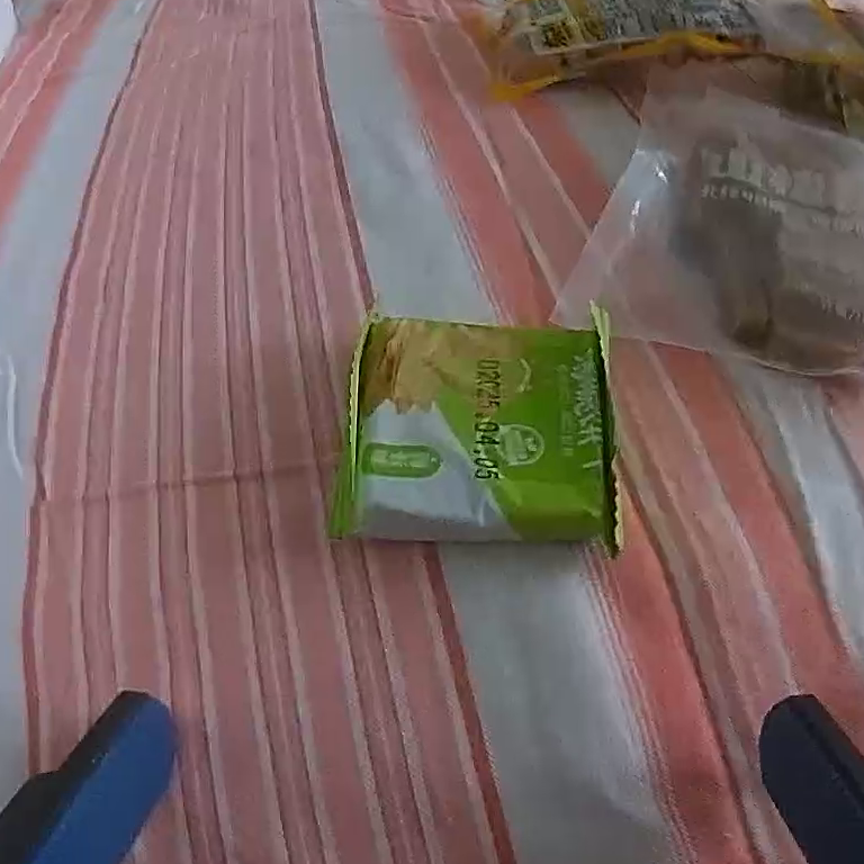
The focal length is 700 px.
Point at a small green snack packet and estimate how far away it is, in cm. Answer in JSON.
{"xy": [484, 434], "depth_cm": 13.1}
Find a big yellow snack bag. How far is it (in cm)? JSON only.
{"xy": [662, 21], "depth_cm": 20.5}
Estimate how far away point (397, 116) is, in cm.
20.8
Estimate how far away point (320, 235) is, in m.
0.174
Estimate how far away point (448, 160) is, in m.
0.195
